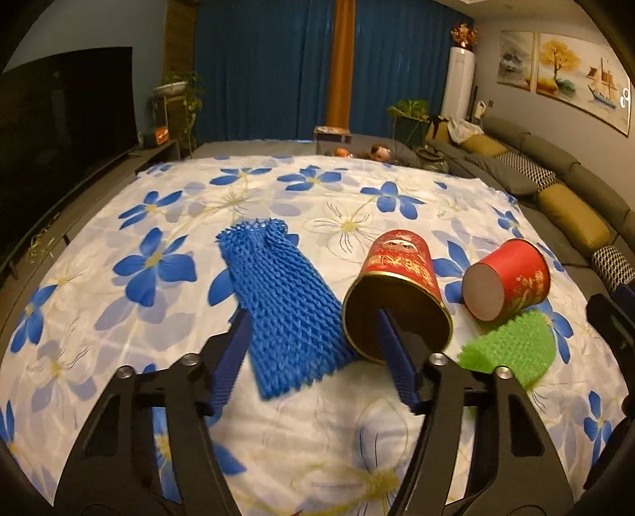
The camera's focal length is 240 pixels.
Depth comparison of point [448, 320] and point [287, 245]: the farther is point [287, 245].
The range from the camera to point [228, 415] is 112 millimetres.
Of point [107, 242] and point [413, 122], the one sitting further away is point [413, 122].
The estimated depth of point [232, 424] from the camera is 108 millimetres.
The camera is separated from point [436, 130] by 2156 millimetres.
